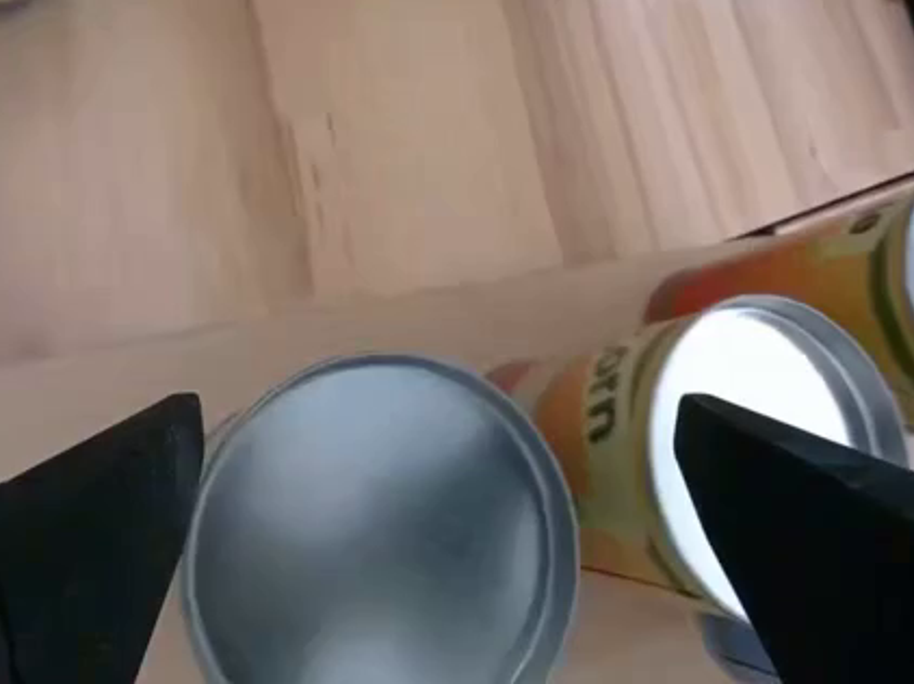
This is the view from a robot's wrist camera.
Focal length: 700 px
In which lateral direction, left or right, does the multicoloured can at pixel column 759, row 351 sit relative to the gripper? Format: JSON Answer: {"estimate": "right"}
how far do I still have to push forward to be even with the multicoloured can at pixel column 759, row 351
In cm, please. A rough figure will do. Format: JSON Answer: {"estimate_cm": 4}
